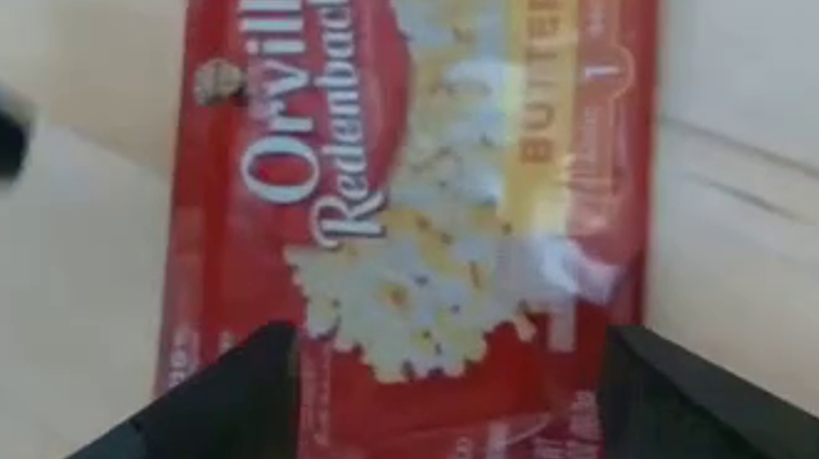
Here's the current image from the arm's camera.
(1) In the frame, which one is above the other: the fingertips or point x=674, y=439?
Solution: the fingertips
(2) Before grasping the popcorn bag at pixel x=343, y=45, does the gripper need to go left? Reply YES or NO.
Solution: YES
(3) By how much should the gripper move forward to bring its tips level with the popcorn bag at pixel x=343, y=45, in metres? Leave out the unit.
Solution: 0.054
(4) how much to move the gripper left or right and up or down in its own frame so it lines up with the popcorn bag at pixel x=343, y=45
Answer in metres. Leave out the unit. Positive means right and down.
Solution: (-0.016, -0.034)
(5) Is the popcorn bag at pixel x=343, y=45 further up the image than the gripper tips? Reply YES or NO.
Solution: YES
